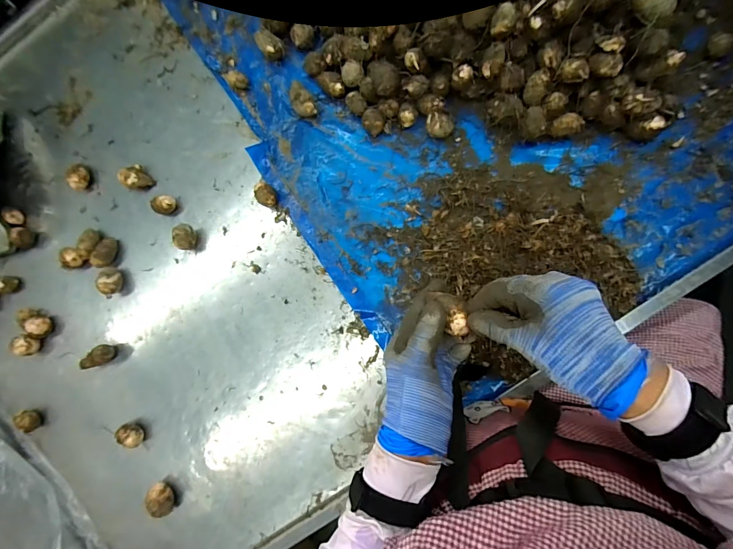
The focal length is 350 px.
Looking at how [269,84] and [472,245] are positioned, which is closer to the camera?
[472,245]

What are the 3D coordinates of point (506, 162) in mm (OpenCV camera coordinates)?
(216, -173, 546)

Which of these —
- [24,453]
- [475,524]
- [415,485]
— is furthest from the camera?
[24,453]

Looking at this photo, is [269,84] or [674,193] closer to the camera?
[674,193]

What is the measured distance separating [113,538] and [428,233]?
2.364ft

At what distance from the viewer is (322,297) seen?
574 millimetres

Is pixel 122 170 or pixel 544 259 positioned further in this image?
pixel 122 170

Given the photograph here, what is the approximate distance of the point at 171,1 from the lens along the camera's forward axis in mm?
646

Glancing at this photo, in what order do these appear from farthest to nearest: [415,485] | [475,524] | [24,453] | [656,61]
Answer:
1. [24,453]
2. [656,61]
3. [415,485]
4. [475,524]

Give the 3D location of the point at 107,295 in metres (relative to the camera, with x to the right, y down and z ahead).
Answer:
(-0.445, 0.036, 0.609)

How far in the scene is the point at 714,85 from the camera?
0.496m

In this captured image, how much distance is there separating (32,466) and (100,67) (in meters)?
0.714

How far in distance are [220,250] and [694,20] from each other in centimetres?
80.5

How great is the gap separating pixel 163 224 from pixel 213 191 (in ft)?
0.353

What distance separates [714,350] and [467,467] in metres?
0.394

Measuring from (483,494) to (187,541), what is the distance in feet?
1.695

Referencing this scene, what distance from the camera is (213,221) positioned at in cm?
61.6

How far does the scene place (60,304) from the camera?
64.2 centimetres

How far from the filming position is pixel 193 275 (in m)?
0.609

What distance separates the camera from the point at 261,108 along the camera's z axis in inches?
24.06

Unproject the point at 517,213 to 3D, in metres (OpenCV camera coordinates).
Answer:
(0.222, -0.090, 0.520)

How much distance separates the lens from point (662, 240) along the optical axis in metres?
0.497

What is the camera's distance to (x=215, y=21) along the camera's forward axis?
64.0 centimetres
